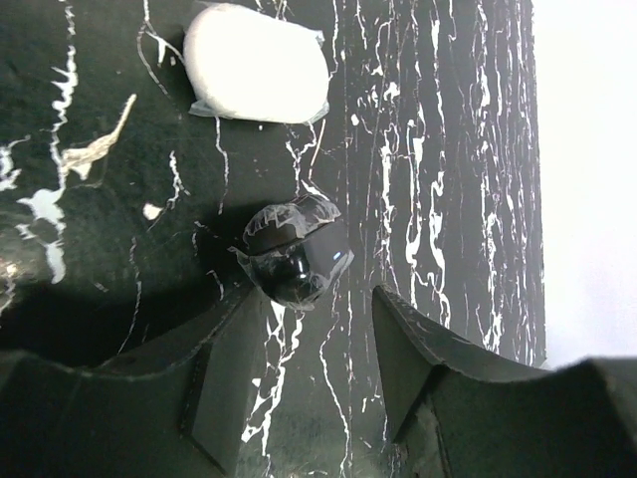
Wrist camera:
The depth of the surface at (260, 361) is 16.7 cm.
The distance from the camera to the surface at (448, 259) exceeds that to the surface at (379, 346) by 19.2 cm.
The camera sees the surface at (49, 221) at a depth of 10.9 cm.
The camera is separated from the surface at (50, 41) by 11.0 cm.
